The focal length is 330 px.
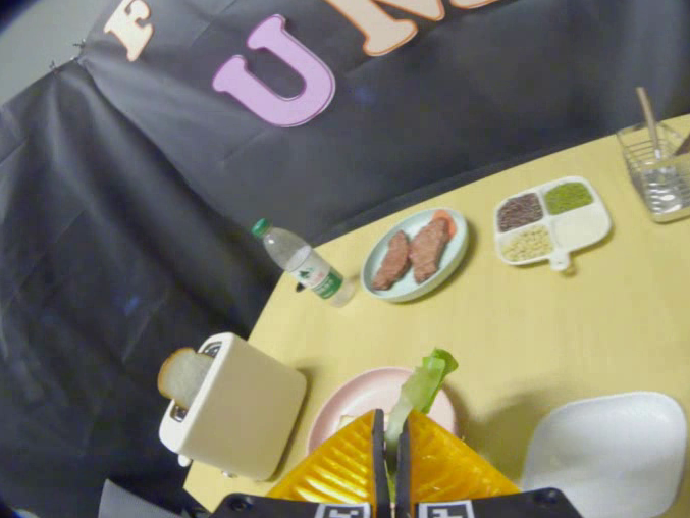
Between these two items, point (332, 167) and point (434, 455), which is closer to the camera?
point (434, 455)

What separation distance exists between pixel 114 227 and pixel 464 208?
37.07 inches

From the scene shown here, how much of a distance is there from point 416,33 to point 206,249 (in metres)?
0.88

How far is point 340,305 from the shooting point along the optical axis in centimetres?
63.4

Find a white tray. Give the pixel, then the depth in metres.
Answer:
(606,456), 0.163 metres

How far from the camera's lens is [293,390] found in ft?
1.58

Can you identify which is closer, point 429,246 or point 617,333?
point 617,333

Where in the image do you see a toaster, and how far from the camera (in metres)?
(234, 418), 0.394 metres

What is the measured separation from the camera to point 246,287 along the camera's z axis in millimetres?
1061

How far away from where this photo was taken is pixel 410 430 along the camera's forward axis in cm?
11.3

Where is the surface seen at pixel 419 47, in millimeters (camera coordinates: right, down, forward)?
(119, -471, 509)

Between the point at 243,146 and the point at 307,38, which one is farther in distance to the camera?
the point at 243,146

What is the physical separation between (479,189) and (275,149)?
517mm

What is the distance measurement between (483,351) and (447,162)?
1.684 feet

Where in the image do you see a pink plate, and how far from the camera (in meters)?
[348, 402], 0.412 meters

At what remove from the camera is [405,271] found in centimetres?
56.2

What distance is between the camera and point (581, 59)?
388 mm

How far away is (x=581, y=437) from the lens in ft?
0.64

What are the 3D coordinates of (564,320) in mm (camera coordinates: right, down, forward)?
(239, 76, 305)

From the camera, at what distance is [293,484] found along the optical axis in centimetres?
7.9
